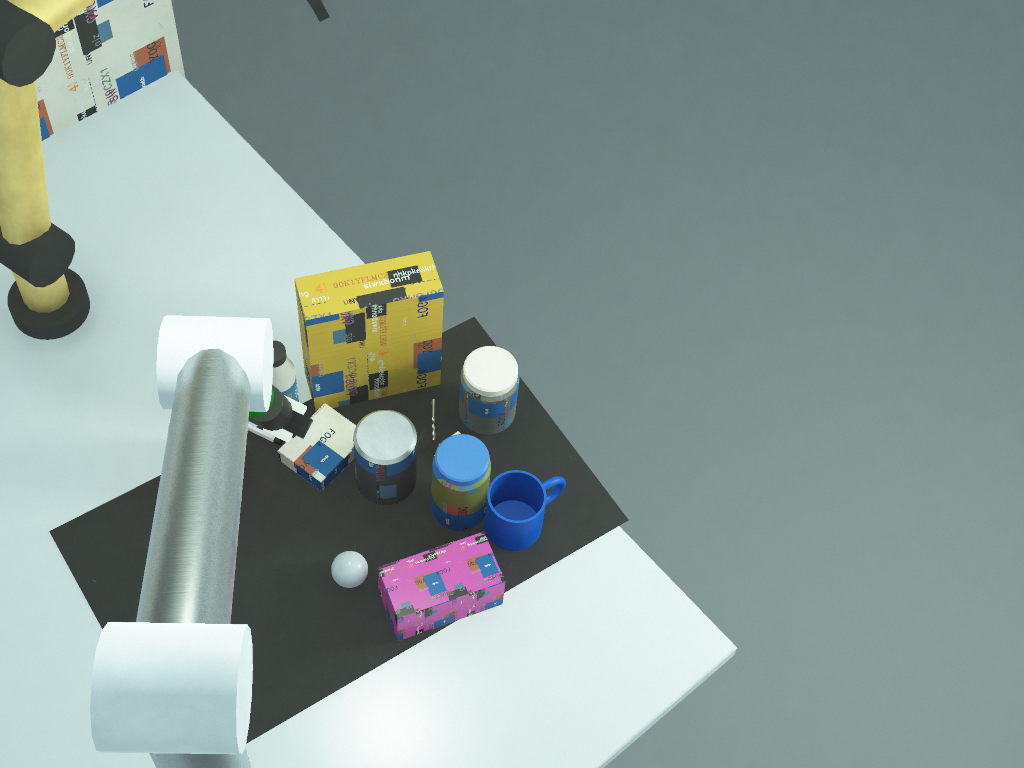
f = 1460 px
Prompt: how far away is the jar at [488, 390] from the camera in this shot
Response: 1.74 metres

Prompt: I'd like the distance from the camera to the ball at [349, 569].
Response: 1.68 metres

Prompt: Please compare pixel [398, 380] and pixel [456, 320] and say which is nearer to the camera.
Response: pixel [398, 380]

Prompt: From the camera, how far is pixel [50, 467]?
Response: 1.77 metres

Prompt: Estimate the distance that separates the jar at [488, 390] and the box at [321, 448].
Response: 0.22 metres

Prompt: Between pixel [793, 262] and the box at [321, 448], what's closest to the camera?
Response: the box at [321, 448]

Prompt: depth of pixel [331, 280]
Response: 1.69 metres

